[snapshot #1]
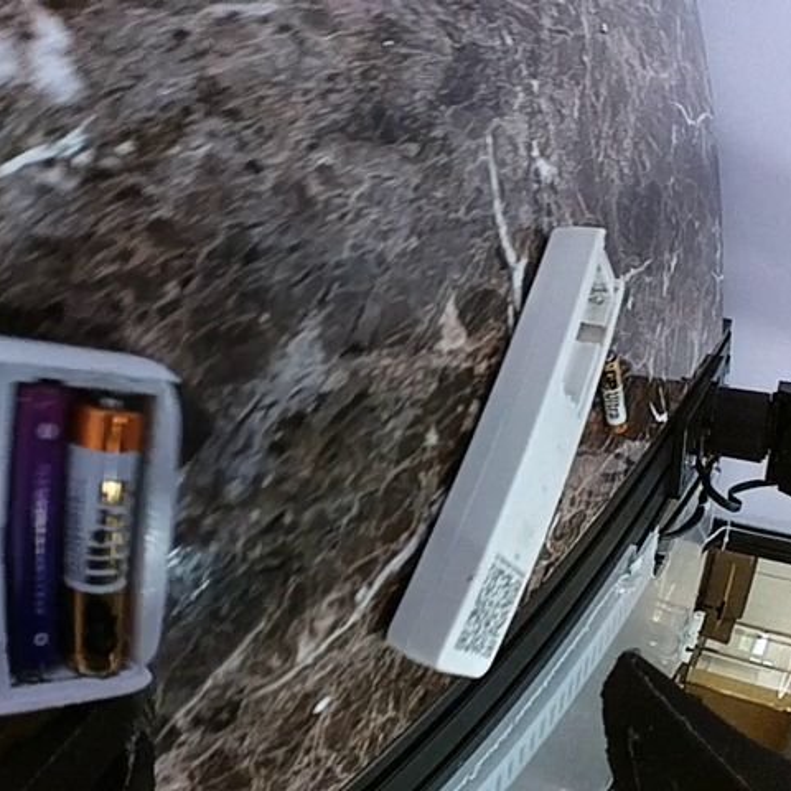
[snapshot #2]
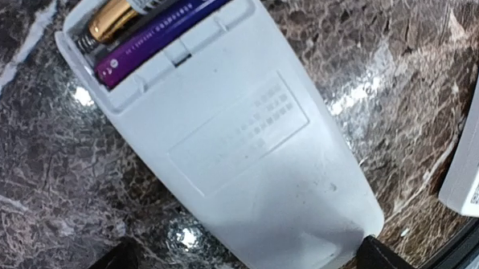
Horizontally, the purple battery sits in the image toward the left.
